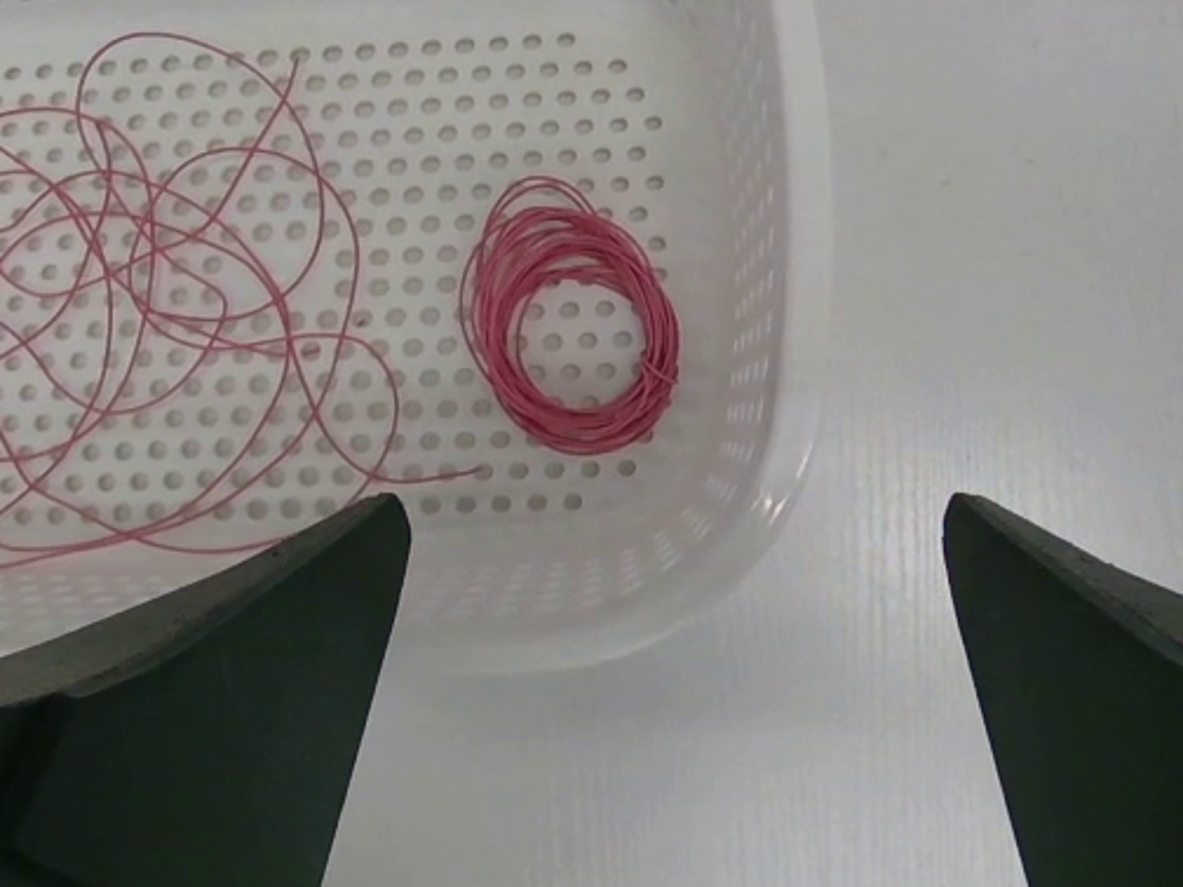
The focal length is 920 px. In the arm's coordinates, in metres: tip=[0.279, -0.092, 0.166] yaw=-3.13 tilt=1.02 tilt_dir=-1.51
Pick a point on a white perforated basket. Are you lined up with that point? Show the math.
White perforated basket: pixel (785, 256)
Going straight down, the gripper lands at: (700, 521)
Offset right in the image: about 0.022 m
Offset up in the image: about 0.064 m
Image right, in the arm's axes = (cos(yaw), sin(yaw)) = (cos(-3.13), sin(-3.13)) = (-1.000, -0.012)
Image up, in the arm's axes = (-sin(yaw), cos(yaw)) = (0.012, -1.000)
Move = offset right * image right + offset up * image up = 0.022 * (-1.000, -0.012) + 0.064 * (0.012, -1.000) = (-0.021, -0.064) m
New position = tip + move = (0.279, -0.092) + (-0.021, -0.064) = (0.258, -0.156) m
Distance to move = sqrt((-0.021)^2 + (-0.064)^2) = 0.067 m
Lined up (within 0.02 m)? 0.067 >= 0.02, so no
